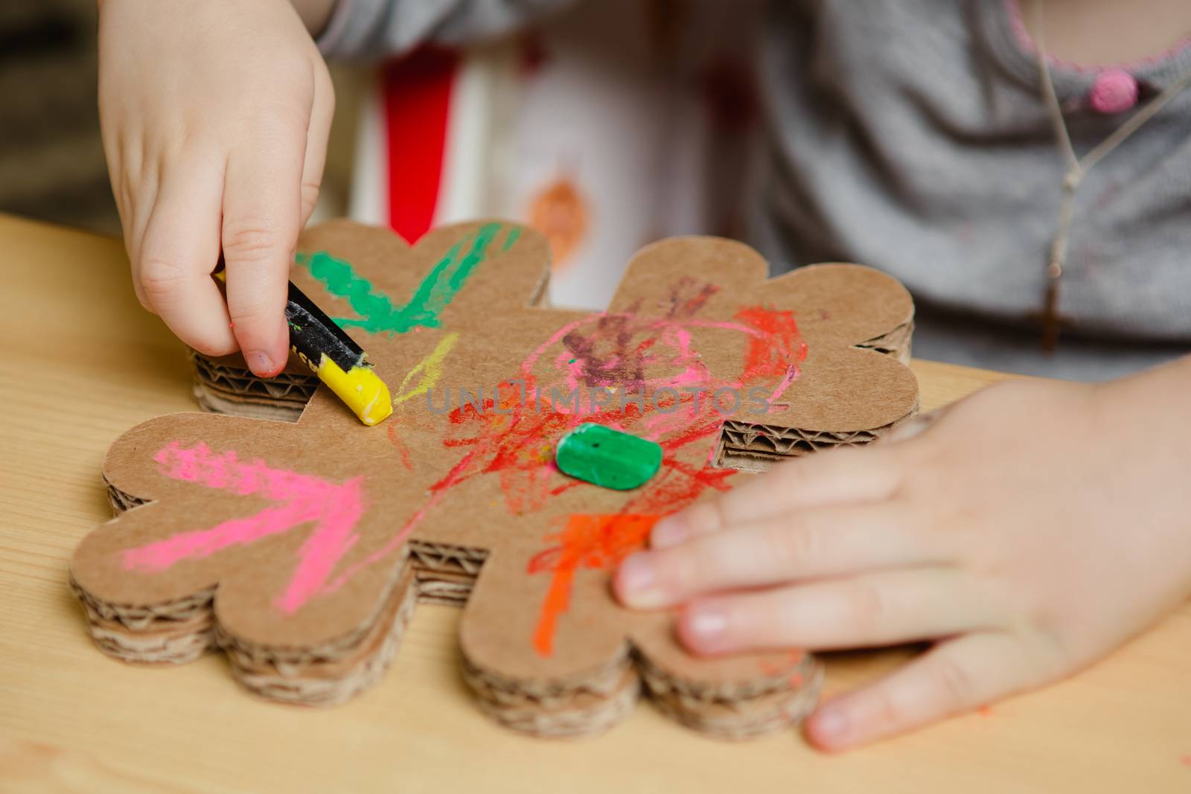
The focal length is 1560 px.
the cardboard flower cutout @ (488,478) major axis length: 185 mm.
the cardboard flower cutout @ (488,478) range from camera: 333 mm.
